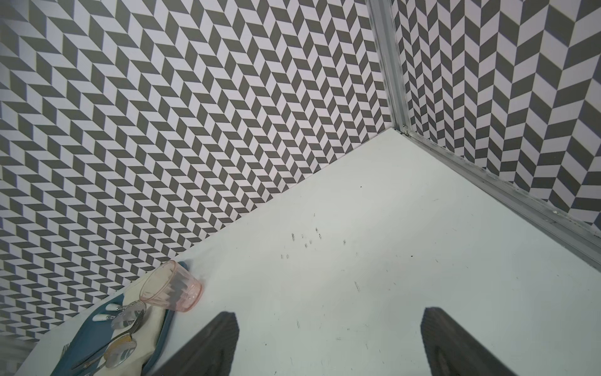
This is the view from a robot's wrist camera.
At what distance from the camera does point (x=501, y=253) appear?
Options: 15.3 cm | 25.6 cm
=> 25.6 cm
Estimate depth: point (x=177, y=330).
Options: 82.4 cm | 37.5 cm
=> 37.5 cm
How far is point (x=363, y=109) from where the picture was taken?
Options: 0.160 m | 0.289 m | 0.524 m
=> 0.524 m
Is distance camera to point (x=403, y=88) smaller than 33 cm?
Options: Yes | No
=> No
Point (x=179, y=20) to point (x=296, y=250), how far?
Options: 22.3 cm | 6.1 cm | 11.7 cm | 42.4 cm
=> 42.4 cm
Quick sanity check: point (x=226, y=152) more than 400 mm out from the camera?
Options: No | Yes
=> Yes
